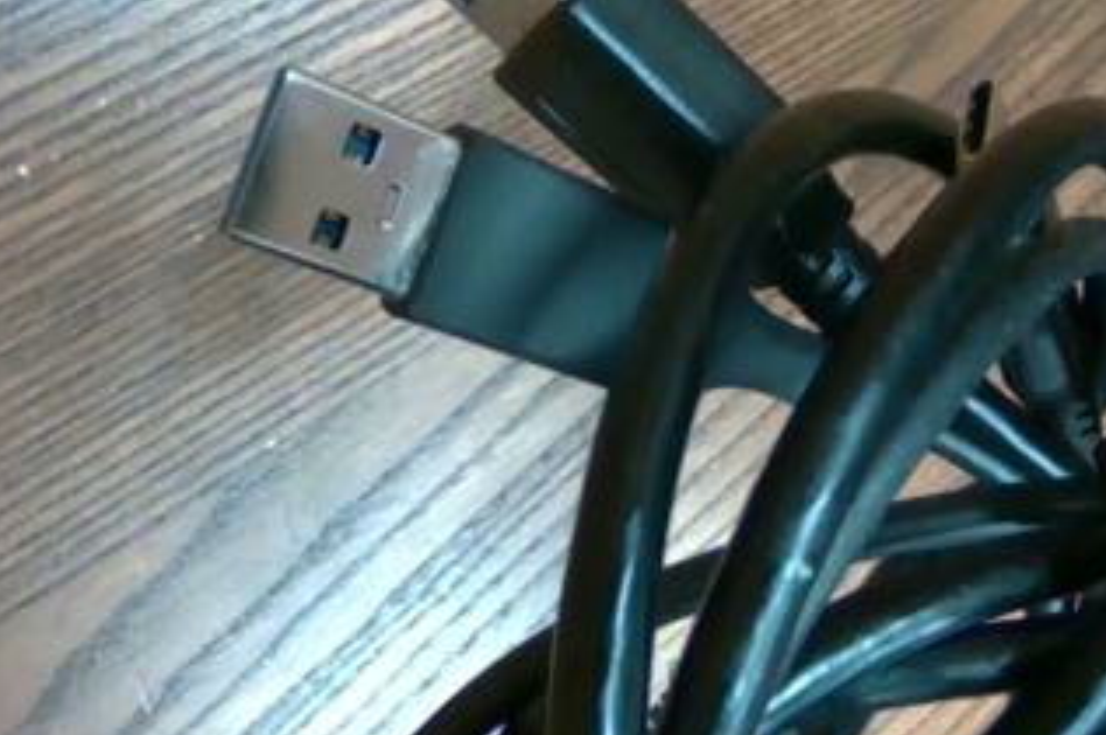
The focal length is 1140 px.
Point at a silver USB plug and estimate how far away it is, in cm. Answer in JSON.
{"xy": [344, 169], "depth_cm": 7.4}
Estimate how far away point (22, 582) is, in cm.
20.2
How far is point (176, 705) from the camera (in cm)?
21.9
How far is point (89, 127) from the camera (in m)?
0.190
